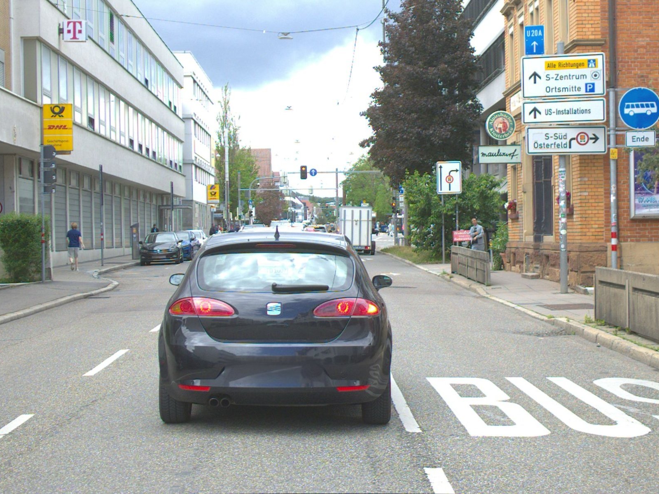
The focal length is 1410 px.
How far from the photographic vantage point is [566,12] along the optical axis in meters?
32.9

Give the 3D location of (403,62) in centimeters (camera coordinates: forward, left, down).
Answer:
(6904, -363, -898)

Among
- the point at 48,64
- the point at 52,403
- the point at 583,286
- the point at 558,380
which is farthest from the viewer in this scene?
the point at 48,64

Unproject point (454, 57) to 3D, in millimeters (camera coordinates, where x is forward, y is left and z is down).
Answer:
(60215, -5342, -8040)

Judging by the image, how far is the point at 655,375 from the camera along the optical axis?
591 inches

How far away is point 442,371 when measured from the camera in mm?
15098

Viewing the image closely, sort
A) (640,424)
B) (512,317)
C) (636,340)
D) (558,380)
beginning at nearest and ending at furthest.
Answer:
(640,424) → (558,380) → (636,340) → (512,317)

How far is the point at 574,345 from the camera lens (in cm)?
1873

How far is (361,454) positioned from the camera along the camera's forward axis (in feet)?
31.1

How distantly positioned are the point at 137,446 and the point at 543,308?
55.5 ft

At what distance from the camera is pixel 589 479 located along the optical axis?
8.85 m

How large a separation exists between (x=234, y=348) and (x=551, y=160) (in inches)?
1084

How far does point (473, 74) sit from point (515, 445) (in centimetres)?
4914

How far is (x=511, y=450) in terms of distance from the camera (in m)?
9.78

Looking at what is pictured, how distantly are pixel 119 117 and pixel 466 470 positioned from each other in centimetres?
5749

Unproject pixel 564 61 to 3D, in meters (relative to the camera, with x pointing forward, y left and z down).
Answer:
(29.67, -4.93, -3.88)

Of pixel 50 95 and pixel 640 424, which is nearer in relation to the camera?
pixel 640 424

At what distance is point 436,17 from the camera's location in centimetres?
5844

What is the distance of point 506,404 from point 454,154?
46.6 metres

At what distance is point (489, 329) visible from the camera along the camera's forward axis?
2092 cm

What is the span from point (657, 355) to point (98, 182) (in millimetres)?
49888

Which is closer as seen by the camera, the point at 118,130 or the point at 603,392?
the point at 603,392

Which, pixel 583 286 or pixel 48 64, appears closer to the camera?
pixel 583 286
